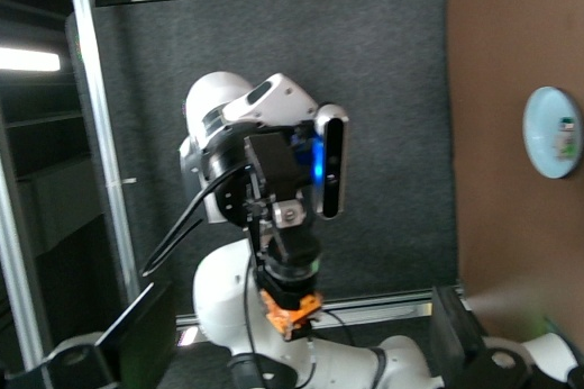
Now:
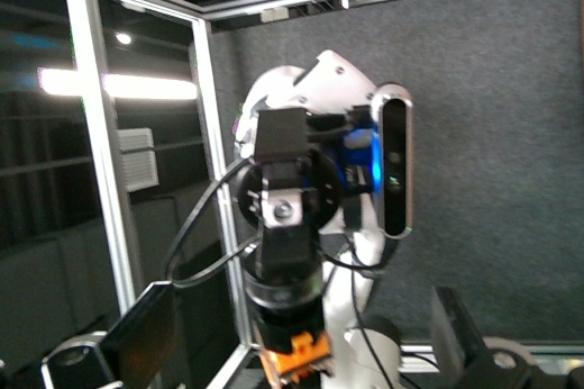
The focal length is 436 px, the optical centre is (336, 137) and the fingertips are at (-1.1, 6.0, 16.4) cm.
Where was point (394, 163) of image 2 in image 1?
[332, 164]
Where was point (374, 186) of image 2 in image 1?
[314, 180]
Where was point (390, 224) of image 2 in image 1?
[327, 209]
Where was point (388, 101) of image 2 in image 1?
[330, 119]
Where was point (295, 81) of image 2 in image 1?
[249, 98]
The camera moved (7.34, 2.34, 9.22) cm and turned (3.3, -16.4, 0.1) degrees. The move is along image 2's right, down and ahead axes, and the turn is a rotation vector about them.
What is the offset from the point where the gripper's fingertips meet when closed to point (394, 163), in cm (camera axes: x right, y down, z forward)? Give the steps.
Match in image 1: (332, 164)
Lens distortion: small
With the camera's turn undone = (332, 164) rotated by (-3.3, 16.4, -0.1) degrees = (460, 191)
Parallax in x = 460 − 394 = 66 px
Pixels from centre = 460 − 336 = 124 px
Depth = (focal length × move right − pixels from centre × move ahead) / parallax = (436 × 7.34 − 124 × 9.22) / 66 = (3200.24 − 1143.28) / 66 = 2056.96 / 66 = 31.2 cm
Right of the camera = (x − centre x) × depth / focal length = (394 − 336) × 31.2 / 436 = 4.2 cm
Down from the camera = (y − centre y) × depth / focal length = (163 − 137) × 31.2 / 436 = 1.9 cm
From the fingertips = (right, down, depth) − fingertips = (4.2, 1.9, 31.2) − (-1.1, 6.0, 16.4) = (5.3, -4.1, 14.8) cm
Is that point where the fingertips would close? no
